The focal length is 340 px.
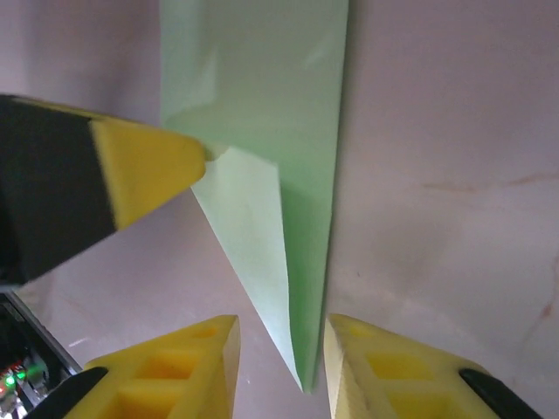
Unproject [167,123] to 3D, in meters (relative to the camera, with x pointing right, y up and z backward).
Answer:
(-0.053, 0.042, -0.166)

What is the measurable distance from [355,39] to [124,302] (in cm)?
20.3

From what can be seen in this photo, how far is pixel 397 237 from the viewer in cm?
10.7

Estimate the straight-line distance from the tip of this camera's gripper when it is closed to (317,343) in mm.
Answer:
45

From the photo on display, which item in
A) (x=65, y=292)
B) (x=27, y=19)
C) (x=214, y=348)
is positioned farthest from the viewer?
(x=65, y=292)

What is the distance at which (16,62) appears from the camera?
262 mm

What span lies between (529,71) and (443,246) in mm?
49

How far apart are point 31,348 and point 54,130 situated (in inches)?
13.12

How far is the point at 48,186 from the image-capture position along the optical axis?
4.06 inches

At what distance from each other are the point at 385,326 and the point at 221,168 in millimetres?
89

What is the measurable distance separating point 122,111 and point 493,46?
0.173 metres

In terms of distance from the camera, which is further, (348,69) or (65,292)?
(65,292)

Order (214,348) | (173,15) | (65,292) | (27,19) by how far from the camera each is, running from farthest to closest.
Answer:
(65,292)
(27,19)
(173,15)
(214,348)

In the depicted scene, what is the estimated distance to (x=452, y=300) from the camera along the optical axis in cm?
10.1

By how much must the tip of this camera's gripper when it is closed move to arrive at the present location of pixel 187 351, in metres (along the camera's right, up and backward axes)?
(-0.020, 0.004, 0.023)

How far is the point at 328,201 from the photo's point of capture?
0.393 ft

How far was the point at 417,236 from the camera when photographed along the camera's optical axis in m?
0.104

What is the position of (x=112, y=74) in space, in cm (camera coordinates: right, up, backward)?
(-9.1, 7.4, -18.7)

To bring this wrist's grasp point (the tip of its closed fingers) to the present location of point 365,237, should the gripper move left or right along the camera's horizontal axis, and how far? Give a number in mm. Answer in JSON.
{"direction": "right", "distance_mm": 28}

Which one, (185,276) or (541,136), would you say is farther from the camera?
(185,276)

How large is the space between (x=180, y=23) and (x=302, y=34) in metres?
0.065

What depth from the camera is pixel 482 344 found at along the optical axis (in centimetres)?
9.8

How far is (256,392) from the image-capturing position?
0.158 metres

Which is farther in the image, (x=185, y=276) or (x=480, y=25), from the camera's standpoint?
(x=185, y=276)

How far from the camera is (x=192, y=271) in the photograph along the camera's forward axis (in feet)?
0.565

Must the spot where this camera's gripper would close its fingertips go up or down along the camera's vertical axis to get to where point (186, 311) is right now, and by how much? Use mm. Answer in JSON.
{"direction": "down", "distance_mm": 20}

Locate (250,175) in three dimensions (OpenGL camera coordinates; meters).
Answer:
(-0.011, 0.014, -0.139)
